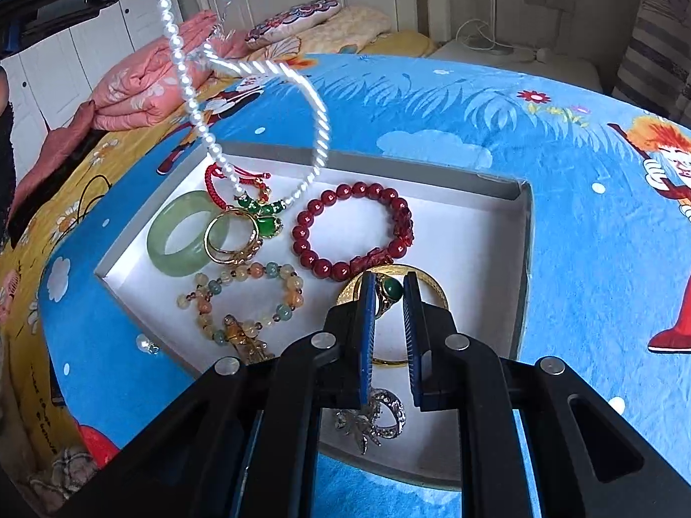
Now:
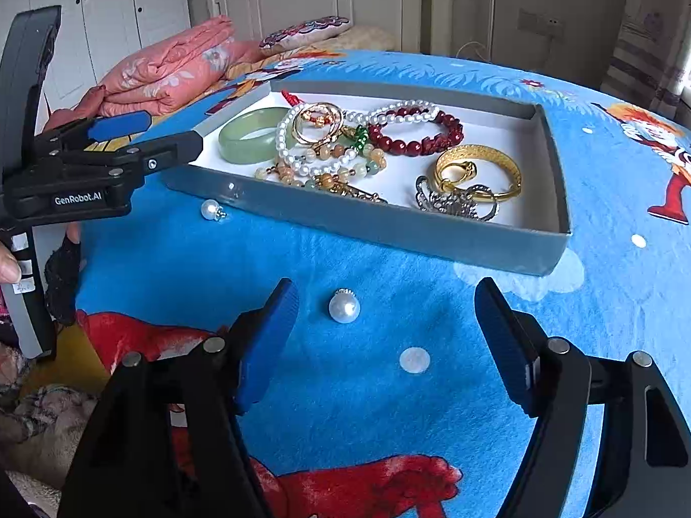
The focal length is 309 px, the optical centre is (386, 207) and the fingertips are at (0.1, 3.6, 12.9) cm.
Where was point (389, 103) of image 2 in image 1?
[329, 174]
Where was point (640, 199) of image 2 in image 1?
[645, 324]
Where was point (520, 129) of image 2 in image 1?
[500, 210]
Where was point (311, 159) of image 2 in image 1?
[227, 283]
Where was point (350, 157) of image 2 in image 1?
[268, 280]
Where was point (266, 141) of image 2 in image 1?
[187, 253]
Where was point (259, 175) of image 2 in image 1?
[178, 309]
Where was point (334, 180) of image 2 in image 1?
[241, 334]
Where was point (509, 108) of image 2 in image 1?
[483, 186]
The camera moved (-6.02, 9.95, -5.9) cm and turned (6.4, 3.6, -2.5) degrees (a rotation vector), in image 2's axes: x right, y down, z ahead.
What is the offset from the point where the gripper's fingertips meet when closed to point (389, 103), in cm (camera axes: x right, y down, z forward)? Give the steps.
In image 1: (329, 174)
Lens distortion: small
Without the rotation = (329, 174) rotated by (-6.4, -3.6, 2.5) degrees = (310, 206)
Parallax in y = 206 - 103 = 103 px
Pixels from centre = 206 - 207 = -1 px
Depth = (focal length * move down - pixels from centre * move ahead) / parallax = (309 * 9.95 - (-1) * (-5.9)) / 103 = (3074.55 - 5.9) / 103 = 3068.65 / 103 = 29.8 cm
Right of the camera: about 0.3 cm
Down from the camera: about -10.5 cm
From the fingertips = (right, down, depth) - fingertips = (0.3, -10.5, 29.8) - (0.1, 3.6, 12.9) = (0.2, -14.1, 16.9) cm
Between the fingers? no
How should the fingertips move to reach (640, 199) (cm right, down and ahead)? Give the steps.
In image 1: (645, 324)
Lens distortion: too large to triangulate
Estimated depth: about 18.9 cm
Right of the camera: about 20.8 cm
Down from the camera: about -0.6 cm
From the fingertips = (right, down, depth) - fingertips = (20.8, -0.6, 18.9) - (0.1, 3.6, 12.9) = (20.7, -4.2, 6.0) cm
Between the fingers? no
